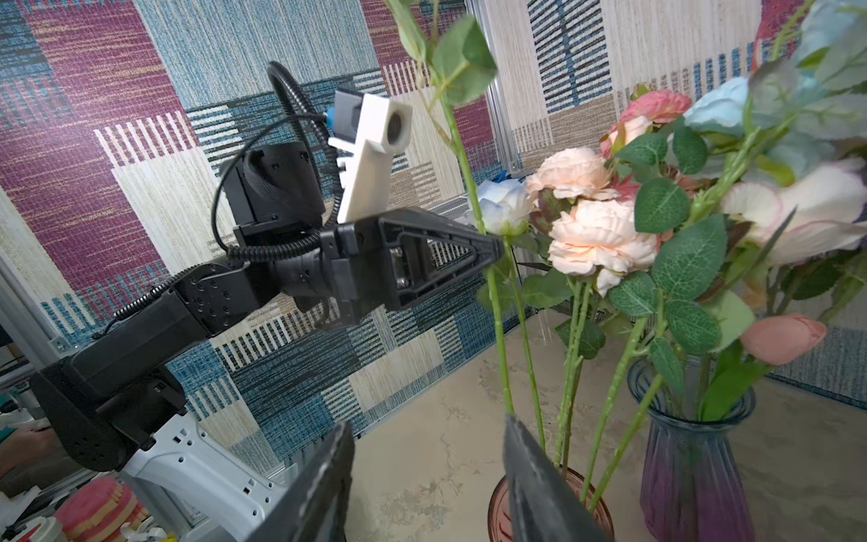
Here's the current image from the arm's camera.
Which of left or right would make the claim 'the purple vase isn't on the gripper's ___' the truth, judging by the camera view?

Left.

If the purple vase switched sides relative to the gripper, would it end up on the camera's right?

No.

